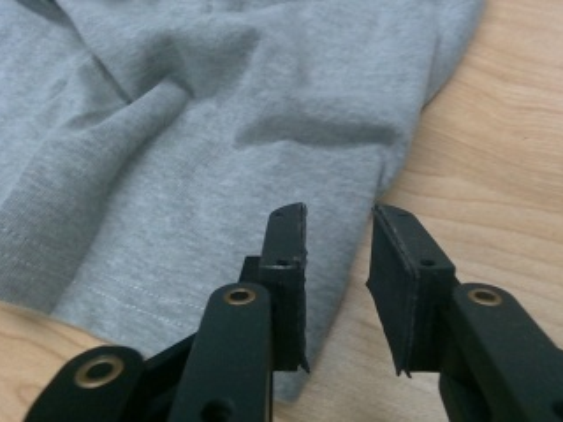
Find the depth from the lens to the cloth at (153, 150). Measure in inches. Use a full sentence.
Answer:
Seen from the camera, the cloth at (153, 150) lies at a depth of 5.9in.
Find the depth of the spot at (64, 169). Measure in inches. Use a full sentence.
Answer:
Seen from the camera, the spot at (64, 169) lies at a depth of 5.2in.
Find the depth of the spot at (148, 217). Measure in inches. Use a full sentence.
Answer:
Seen from the camera, the spot at (148, 217) lies at a depth of 5.1in.
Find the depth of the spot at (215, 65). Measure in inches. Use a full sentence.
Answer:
Seen from the camera, the spot at (215, 65) lies at a depth of 6.1in.
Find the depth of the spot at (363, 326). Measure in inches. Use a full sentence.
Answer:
Seen from the camera, the spot at (363, 326) lies at a depth of 4.8in.
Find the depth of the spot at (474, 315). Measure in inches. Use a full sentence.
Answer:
Seen from the camera, the spot at (474, 315) lies at a depth of 2.5in.
